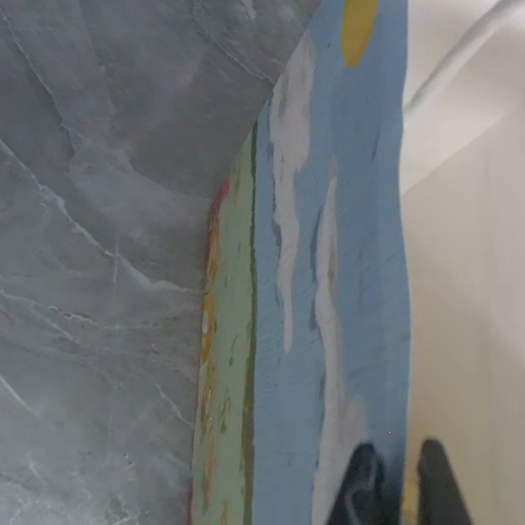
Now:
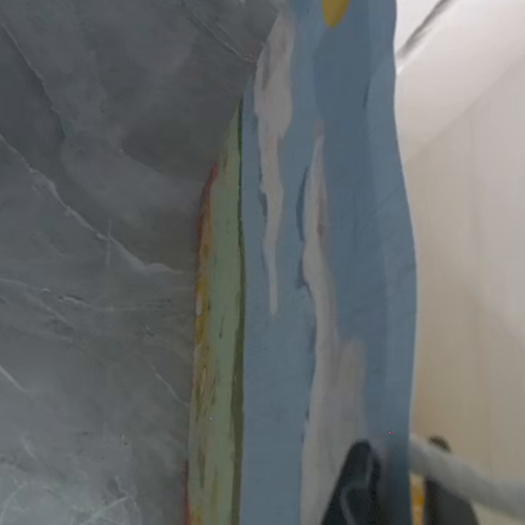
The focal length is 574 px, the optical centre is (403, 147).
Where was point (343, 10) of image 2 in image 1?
[351, 56]
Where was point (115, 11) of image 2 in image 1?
[126, 26]
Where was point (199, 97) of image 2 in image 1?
[208, 113]
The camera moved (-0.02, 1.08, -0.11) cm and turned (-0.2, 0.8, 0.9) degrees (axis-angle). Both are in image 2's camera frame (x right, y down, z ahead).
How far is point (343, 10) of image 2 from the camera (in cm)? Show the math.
Same point in image 1: (351, 56)
Lens distortion: small, but non-square pixels can throw off triangulation
Depth by eye ≈ 14.7 cm
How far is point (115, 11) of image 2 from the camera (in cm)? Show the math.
Same point in image 1: (126, 26)
Lens distortion: small, but non-square pixels can throw off triangulation
Depth by eye ≈ 38.0 cm
